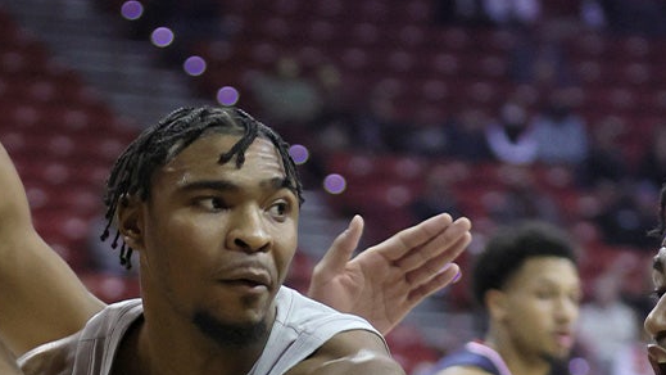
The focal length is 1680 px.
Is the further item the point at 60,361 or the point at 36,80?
the point at 36,80

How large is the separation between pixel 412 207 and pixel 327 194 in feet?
3.89

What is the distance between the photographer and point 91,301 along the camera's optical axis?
353 centimetres

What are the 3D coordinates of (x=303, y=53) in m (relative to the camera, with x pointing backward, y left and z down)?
(-15.82, 0.28, -1.25)

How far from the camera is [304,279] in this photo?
37.5ft

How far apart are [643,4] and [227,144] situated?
15100 millimetres

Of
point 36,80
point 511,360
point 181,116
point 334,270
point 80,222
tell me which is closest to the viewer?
point 181,116

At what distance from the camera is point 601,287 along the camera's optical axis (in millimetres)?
11958

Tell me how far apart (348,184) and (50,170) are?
2.52 metres

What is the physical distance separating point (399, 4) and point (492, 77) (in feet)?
4.76

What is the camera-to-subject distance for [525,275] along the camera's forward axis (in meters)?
6.02

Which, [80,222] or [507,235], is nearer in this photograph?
[507,235]

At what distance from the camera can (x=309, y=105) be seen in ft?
48.4

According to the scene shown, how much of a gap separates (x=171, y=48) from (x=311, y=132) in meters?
1.86

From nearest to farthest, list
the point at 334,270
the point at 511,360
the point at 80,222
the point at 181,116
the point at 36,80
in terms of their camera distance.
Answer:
the point at 181,116 → the point at 334,270 → the point at 511,360 → the point at 80,222 → the point at 36,80

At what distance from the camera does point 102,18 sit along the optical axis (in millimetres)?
16060

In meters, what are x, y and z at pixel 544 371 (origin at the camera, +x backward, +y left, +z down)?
(-6.02, -0.76, 0.66)

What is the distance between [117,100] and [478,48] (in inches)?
146

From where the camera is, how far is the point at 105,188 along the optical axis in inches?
124

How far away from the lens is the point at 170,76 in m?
15.6

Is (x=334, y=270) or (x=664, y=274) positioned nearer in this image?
(x=664, y=274)

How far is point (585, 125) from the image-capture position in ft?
51.0

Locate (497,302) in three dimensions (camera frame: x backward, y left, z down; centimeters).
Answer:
(-608, -59, 42)
